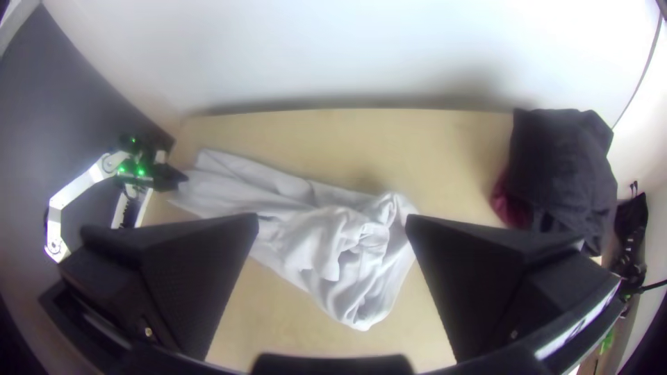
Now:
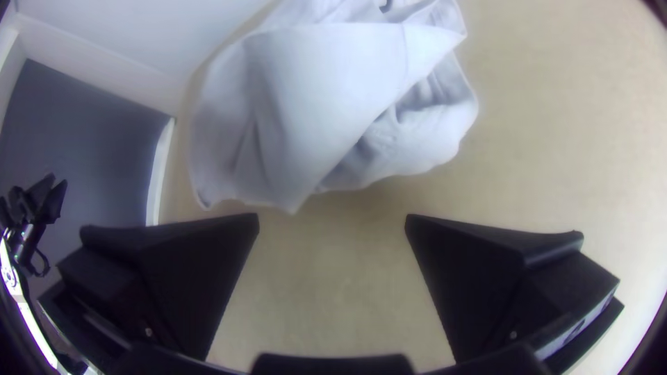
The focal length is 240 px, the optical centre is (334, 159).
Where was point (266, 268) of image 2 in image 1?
[245, 309]
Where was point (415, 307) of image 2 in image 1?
[313, 340]
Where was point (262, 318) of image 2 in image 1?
[237, 332]
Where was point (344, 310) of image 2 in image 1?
[284, 335]
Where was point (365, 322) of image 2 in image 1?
[292, 342]
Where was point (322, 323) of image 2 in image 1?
[272, 339]
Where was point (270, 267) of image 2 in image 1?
[248, 309]
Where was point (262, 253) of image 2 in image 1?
[244, 301]
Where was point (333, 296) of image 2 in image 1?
[280, 329]
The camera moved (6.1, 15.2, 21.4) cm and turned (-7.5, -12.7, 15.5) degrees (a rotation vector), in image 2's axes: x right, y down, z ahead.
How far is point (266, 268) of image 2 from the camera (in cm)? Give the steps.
Match in image 1: (245, 309)
Lens distortion: too large to triangulate
Depth ≈ 21.4 cm
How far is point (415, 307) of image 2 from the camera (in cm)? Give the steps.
Match in image 1: (313, 340)
Lens distortion: too large to triangulate
Depth ≈ 12.4 cm
